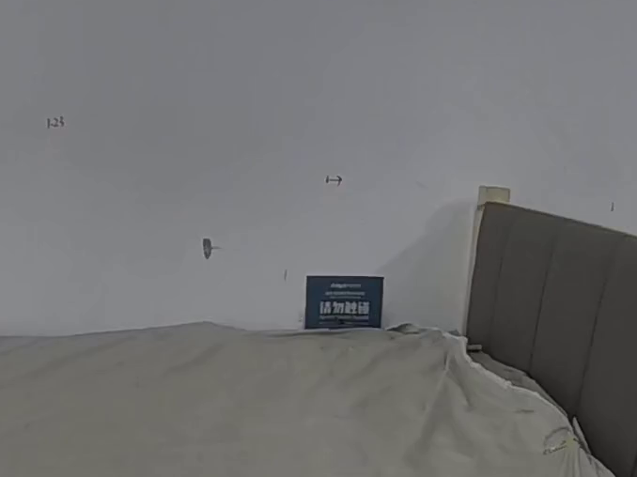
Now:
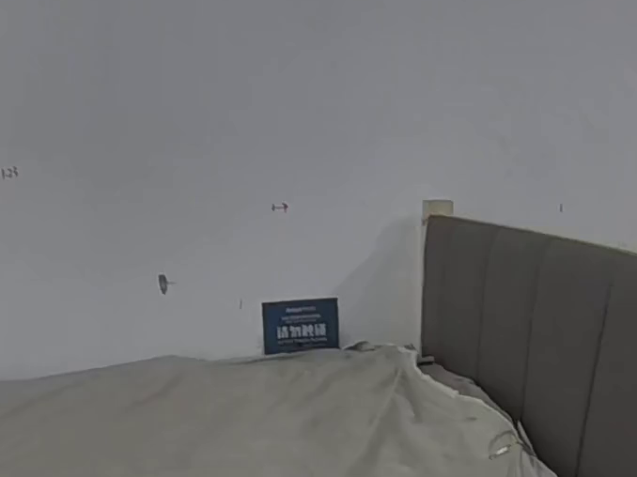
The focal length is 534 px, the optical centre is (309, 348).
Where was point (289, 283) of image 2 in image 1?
[336, 258]
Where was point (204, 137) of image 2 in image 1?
[261, 102]
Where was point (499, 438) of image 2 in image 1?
[554, 433]
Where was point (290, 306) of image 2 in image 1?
[335, 281]
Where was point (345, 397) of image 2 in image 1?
[393, 379]
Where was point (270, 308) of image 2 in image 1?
[314, 282]
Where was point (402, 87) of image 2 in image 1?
[466, 70]
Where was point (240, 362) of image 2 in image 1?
[281, 335]
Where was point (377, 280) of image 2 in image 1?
[425, 262]
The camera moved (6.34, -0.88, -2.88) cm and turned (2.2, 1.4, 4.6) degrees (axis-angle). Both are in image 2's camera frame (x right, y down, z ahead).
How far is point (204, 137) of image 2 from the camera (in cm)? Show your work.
In image 1: (261, 102)
Lens distortion: too large to triangulate
Depth ≈ 109.5 cm
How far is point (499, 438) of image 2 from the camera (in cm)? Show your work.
In image 1: (554, 433)
Lens distortion: too large to triangulate
Depth ≈ 70.5 cm
